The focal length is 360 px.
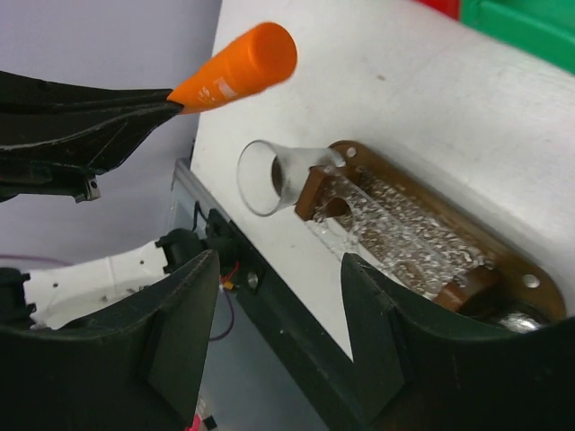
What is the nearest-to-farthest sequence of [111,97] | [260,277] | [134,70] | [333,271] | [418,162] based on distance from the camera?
[111,97], [418,162], [333,271], [260,277], [134,70]

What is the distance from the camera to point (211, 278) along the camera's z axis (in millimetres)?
134

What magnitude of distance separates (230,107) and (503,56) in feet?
1.500

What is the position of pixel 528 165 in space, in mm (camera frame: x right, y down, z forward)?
(214, -43, 308)

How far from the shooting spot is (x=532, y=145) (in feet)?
1.001

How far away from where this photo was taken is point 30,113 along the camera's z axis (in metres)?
0.206

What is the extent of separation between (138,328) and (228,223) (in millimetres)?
632

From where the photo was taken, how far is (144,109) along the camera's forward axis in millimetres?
235

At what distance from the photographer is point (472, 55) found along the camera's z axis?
1.093 ft

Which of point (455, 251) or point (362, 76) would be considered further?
point (362, 76)

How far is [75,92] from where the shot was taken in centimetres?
22.0

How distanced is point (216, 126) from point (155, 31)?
204 millimetres

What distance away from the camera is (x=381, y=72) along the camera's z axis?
1.341 ft

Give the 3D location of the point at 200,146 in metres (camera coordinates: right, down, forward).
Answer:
(-0.183, -0.145, 0.763)

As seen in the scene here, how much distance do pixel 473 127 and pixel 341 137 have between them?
166 mm

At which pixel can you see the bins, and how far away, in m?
(530,30), 0.261 m

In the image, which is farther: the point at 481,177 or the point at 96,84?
the point at 96,84

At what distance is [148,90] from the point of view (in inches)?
9.43
